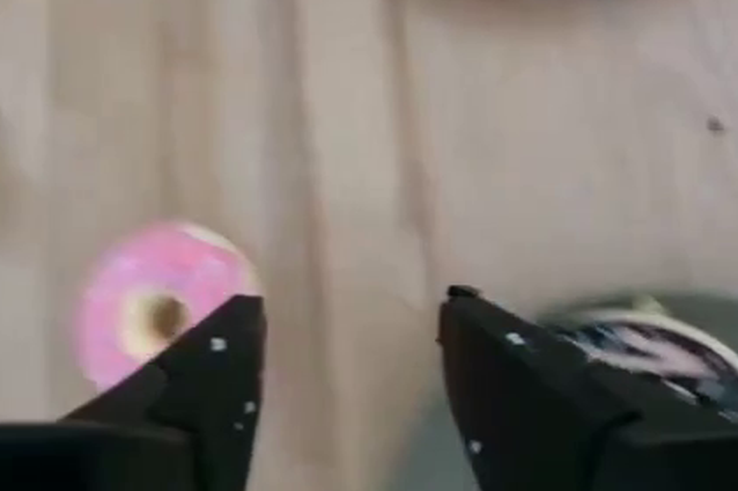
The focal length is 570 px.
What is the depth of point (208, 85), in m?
0.280
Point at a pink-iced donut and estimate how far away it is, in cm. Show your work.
Pixel: (171, 275)
Endpoints: (75, 341), (228, 243)
Size in the image = √((228 − 75)² + (341 − 243)²) = 182 px
Real size ≈ 7.8 cm
Distance from the camera = focal length × real size ÷ size in the image = 570 × 7.8 ÷ 182 = 24.4 cm
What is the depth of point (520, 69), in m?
0.242
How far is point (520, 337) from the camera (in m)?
0.079
